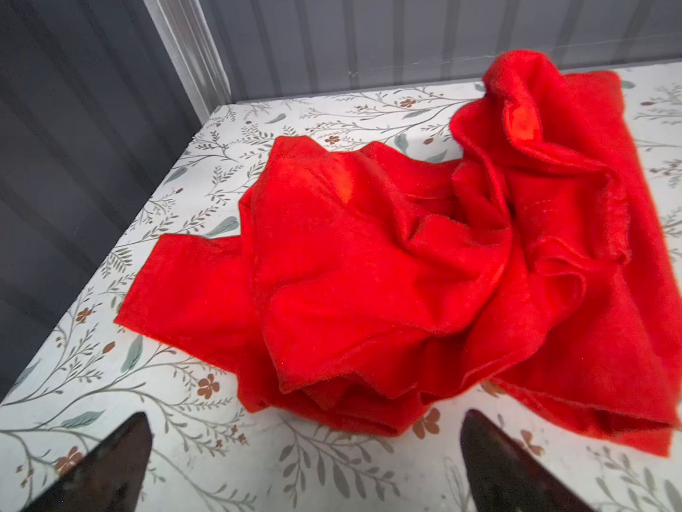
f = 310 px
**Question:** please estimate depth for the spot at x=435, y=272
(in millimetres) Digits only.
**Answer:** 139

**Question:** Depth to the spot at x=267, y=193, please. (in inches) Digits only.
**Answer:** 7.1

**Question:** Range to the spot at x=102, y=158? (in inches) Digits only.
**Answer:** 11.8

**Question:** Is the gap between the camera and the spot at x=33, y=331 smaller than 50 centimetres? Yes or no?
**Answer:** yes

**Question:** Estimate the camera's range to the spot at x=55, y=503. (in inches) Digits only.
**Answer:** 2.2

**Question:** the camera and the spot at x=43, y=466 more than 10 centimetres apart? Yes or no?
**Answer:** yes

